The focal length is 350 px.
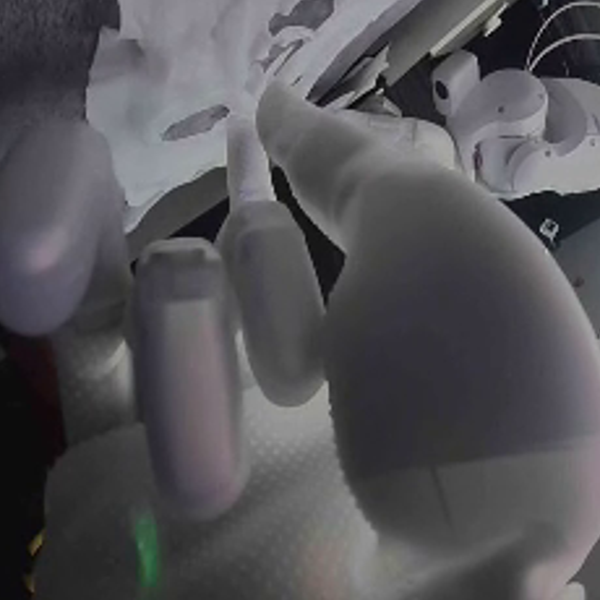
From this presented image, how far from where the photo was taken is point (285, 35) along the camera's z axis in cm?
16.9

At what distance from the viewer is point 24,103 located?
83mm

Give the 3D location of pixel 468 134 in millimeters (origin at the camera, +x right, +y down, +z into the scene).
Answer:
(180, -137, 327)

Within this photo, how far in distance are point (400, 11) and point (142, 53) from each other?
254 mm

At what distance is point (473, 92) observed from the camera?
0.328m

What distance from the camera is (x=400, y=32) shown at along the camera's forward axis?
337 mm

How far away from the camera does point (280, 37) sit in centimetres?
16.6

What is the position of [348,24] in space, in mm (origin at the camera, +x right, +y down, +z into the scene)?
(32, -154, 212)

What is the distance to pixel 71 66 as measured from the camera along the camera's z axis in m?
0.085

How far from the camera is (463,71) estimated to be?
323mm

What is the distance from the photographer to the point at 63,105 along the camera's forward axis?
0.098m

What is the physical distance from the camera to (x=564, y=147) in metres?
0.276

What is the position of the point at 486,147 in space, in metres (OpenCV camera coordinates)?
(0.199, -0.125, 0.323)
